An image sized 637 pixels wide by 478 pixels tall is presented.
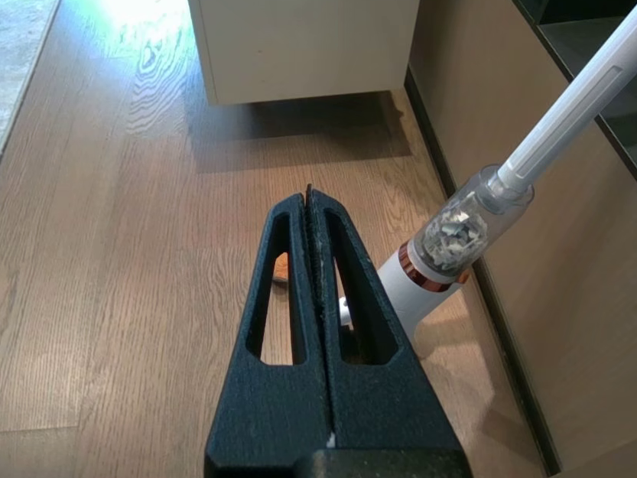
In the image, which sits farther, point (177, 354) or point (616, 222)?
point (177, 354)

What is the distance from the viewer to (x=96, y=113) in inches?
42.14

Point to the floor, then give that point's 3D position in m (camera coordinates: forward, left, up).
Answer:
(118,258), at (0.844, 0.358, -0.035)

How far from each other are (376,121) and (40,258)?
730 millimetres

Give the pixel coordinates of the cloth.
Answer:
[280,266]

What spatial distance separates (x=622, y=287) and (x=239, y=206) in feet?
2.020

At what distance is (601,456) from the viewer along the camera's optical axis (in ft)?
1.742

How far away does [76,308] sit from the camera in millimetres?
785

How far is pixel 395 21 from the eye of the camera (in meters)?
0.844

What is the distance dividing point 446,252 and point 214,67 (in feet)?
1.798

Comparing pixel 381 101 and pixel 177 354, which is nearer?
pixel 177 354

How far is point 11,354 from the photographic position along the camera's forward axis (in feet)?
2.405

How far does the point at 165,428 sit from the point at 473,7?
0.774 m

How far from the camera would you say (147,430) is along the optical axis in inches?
26.66

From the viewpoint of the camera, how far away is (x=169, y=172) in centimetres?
97.1

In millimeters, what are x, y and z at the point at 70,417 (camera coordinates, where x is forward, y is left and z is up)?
(682, 362, -261)

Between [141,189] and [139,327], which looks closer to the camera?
[139,327]

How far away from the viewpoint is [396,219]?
91.7cm

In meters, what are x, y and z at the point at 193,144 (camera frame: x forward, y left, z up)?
(1.021, 0.270, 0.203)
